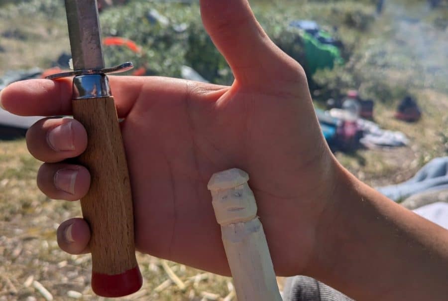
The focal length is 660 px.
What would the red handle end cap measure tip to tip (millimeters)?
~25 mm
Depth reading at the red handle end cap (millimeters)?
~320 mm
